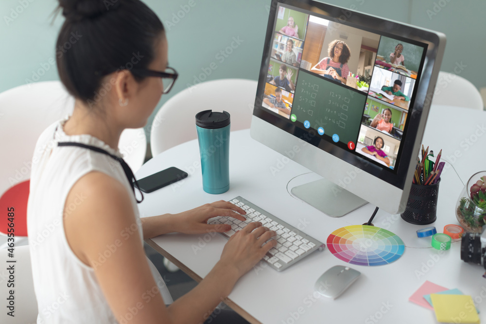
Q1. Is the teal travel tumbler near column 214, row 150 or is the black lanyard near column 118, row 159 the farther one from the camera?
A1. the teal travel tumbler

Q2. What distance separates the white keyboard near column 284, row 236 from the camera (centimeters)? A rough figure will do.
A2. 137 centimeters

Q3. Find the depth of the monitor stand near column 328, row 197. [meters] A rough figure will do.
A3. 1.53 meters

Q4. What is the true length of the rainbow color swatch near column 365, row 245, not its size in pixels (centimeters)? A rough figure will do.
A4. 16 centimeters

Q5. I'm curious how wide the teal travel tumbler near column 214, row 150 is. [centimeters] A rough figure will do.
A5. 7 centimeters

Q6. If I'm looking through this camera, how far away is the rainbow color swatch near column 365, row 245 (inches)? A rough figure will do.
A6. 53 inches

